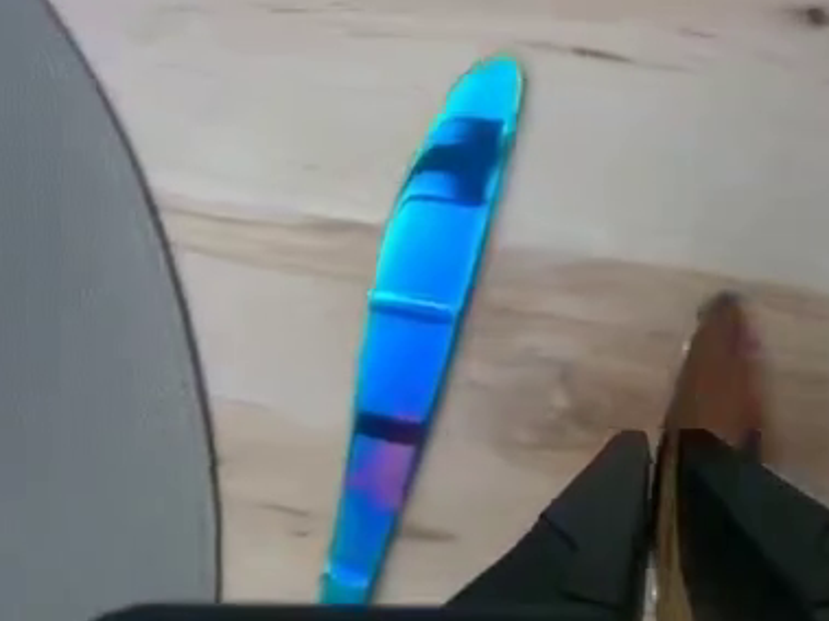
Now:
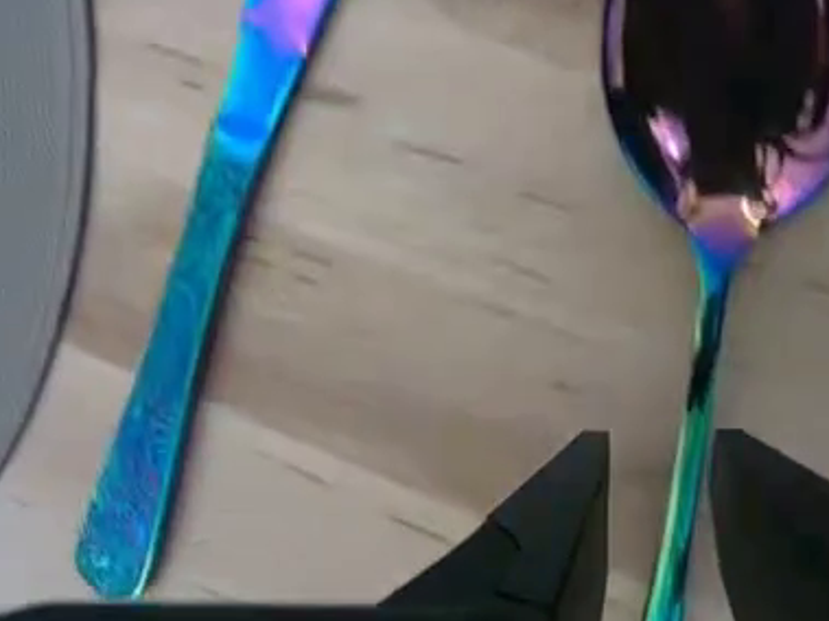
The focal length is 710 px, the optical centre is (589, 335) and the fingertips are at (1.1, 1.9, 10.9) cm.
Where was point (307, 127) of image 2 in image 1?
[409, 561]
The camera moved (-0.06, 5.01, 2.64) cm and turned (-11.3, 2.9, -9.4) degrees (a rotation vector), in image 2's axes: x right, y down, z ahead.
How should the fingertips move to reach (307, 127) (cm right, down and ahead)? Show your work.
Same point in image 1: (409, 561)
Lens distortion: small
With the camera's turn undone = (409, 561) rotated by (11.3, -2.9, 9.4) degrees = (355, 383)
Disparity in y = 383 - 127 = 256 px
Pixels from centre = 383 - 335 = 48 px
Depth = (focal length * move down - pixels from centre * move ahead) / disparity = (710 * 5.01 - 48 * 2.64) / 256 = (3557.1 - 126.72) / 256 = 3430.38 / 256 = 13.4 cm
Right of the camera = (x - centre x) * depth / focal length = (307 - 589) * 13.4 / 710 = -5.3 cm
Down from the camera = (y - centre y) * depth / focal length = (127 - 335) * 13.4 / 710 = -3.9 cm
From the fingertips = (right, down, depth) - fingertips = (-5.3, -3.9, 13.4) - (1.1, 1.9, 10.9) = (-6.4, -5.8, 2.5) cm
Between the fingers? no
